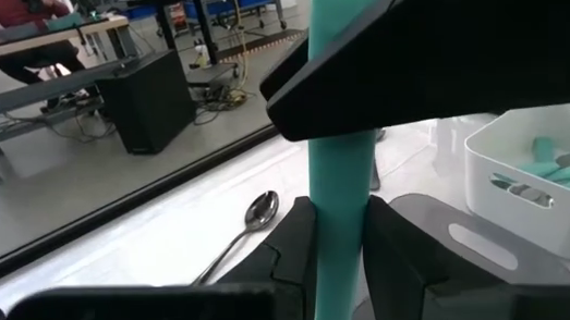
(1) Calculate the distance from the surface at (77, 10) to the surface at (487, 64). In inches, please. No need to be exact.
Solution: 127
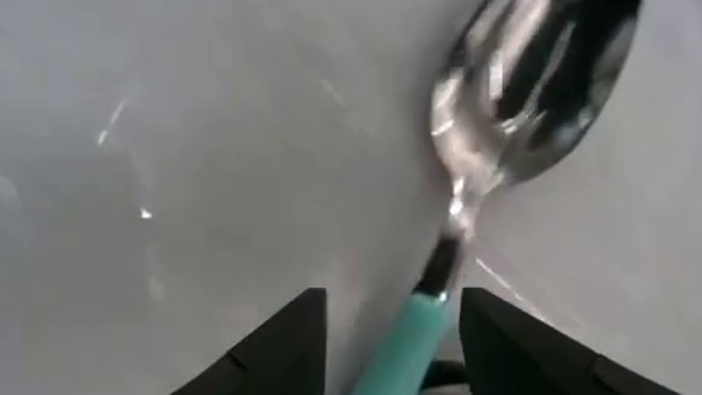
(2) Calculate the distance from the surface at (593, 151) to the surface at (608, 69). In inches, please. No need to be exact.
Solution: 1
